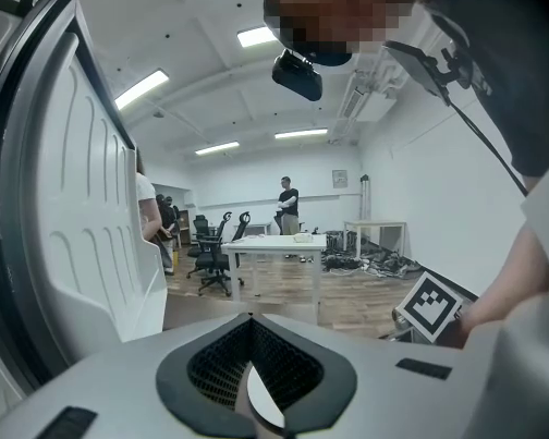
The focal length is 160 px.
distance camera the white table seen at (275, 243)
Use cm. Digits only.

144

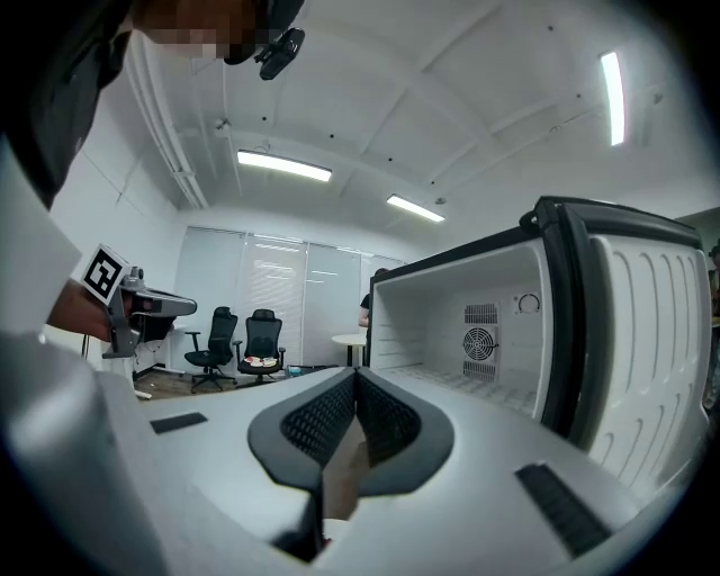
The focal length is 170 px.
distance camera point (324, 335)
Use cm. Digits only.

298

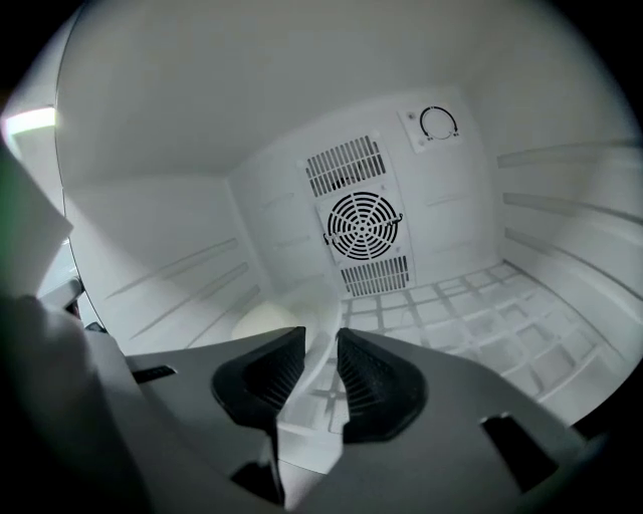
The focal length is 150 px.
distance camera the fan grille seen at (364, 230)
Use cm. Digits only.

17

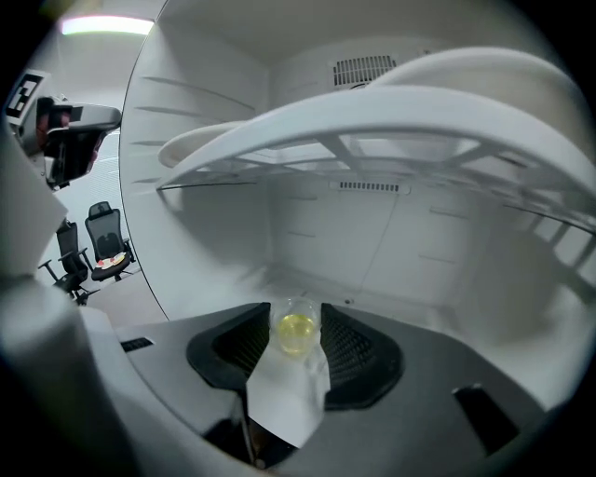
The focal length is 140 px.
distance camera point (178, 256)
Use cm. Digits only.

15

